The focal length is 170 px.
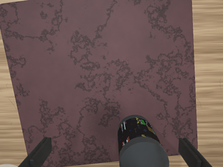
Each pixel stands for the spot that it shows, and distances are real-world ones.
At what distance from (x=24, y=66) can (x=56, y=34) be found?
8.0 centimetres

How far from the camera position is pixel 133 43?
11.04 inches

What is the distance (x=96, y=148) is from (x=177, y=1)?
0.29 metres

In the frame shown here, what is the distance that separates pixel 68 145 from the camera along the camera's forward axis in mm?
311

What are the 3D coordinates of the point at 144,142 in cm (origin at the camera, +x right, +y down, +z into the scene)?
(4.1, 7.2, 20.4)

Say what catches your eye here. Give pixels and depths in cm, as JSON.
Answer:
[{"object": "bottle", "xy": [140, 144], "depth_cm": 20.3}]

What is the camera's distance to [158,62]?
0.935ft

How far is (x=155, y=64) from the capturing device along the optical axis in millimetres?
285

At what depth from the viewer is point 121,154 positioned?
209 mm

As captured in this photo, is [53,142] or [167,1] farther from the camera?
[53,142]

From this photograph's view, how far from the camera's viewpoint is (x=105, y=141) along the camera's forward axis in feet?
1.01

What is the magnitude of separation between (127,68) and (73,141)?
167 mm

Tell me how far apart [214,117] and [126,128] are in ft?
0.55

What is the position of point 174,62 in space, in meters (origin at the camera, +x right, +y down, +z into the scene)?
(0.108, -0.035, 0.285)

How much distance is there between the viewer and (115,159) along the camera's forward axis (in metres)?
0.32

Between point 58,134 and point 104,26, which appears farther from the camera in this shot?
point 58,134

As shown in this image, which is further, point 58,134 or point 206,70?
point 58,134

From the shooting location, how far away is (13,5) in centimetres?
27.3
